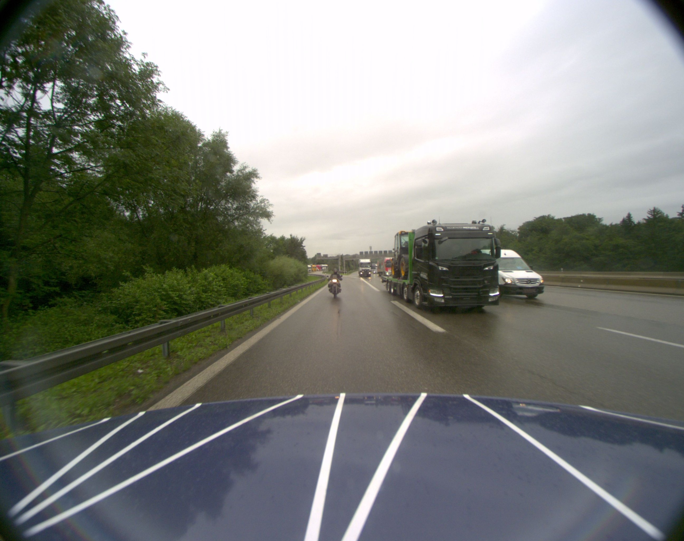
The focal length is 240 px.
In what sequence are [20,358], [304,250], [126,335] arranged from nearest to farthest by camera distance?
[20,358]
[126,335]
[304,250]

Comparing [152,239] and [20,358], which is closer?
[20,358]

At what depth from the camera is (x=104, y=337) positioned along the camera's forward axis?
7.95m

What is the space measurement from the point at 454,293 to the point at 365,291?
403 inches

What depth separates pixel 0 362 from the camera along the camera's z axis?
224 inches

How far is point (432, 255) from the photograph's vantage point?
8315 mm

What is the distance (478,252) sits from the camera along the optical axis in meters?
9.39

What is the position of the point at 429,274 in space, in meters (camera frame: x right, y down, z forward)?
(2.93, 0.04, 8.17)

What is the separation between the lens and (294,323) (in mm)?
7862

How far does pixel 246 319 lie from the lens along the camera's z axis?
858 centimetres

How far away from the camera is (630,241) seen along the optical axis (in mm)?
75862

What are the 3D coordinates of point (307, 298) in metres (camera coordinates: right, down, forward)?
(-2.31, 1.62, 15.32)

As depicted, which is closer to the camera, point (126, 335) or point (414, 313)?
point (414, 313)

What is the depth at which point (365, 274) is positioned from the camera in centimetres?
5320

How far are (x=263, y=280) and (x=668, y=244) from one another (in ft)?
357

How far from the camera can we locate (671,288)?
13.3 meters

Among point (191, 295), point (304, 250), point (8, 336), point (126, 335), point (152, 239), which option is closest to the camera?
point (8, 336)

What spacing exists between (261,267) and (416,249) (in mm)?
19626

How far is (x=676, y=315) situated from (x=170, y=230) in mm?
26302

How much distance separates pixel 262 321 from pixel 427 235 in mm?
6343

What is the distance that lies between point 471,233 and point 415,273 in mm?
2364

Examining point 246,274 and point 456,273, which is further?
point 246,274

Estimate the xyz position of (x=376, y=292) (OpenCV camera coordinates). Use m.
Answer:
(2.45, 1.39, 17.82)
